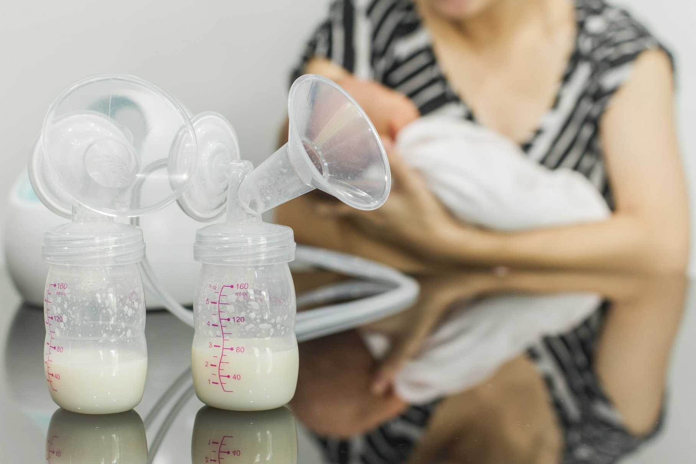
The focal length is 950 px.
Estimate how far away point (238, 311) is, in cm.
62.0
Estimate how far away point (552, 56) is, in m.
1.12
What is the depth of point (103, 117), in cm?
60.7
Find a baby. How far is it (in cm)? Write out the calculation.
Location: (477, 168)
Opposite edges: (340, 82), (598, 220)
Span in the image = √((598 - 340)² + (220 - 82)²) = 293 px
Actual span ≈ 34.0 cm
Distance = focal length × actual span / span in the image = 950 × 34.0 / 293 = 110.2 cm
